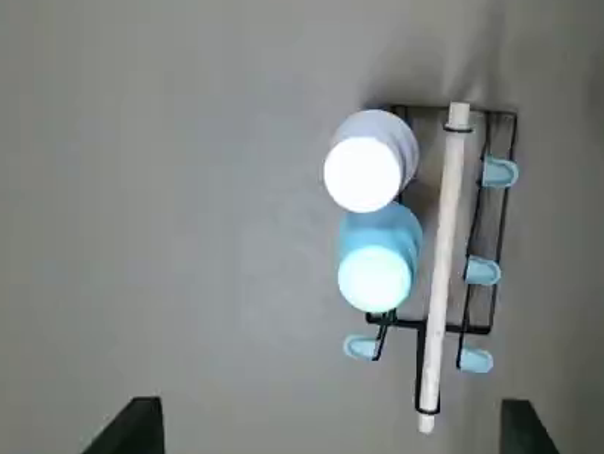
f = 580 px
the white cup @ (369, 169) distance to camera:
409 mm
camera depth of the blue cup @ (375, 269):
425 mm
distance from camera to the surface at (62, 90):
613 mm
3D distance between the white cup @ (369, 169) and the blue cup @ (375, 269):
75 mm
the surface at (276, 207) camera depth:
600 mm
